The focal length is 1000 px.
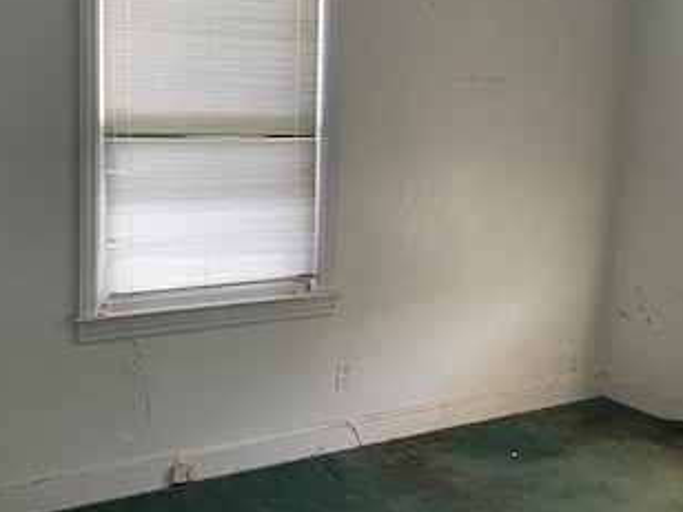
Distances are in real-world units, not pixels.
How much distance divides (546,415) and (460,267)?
0.87 m

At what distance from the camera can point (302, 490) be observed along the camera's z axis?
3.75m

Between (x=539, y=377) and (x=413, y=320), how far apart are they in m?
0.84

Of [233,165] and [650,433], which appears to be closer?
[233,165]

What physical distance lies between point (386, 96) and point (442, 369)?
124 cm

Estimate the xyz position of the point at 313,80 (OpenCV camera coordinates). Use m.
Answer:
(-0.10, -0.67, 3.83)

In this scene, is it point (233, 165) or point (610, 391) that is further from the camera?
point (610, 391)

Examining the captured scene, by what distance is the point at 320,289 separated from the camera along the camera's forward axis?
3.97 m

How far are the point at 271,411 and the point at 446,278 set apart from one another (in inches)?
38.4

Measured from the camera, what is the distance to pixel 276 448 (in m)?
3.96

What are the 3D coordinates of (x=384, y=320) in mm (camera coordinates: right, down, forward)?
(183, 268, 4191)

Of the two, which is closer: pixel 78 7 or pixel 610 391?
pixel 78 7

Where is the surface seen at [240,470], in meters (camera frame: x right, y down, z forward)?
(-0.38, 0.82, 3.88)

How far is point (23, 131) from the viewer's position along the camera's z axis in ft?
10.7

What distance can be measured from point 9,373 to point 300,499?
111cm

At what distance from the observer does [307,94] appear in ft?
12.5

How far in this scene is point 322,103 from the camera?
3.84m

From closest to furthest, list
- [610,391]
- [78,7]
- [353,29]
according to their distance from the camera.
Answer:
[78,7], [353,29], [610,391]

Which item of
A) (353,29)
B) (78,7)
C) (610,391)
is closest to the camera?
(78,7)

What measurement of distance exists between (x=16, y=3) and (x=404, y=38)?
5.02ft

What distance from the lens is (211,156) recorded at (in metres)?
3.64

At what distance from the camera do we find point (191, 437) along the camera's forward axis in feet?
12.4

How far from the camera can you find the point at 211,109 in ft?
11.9
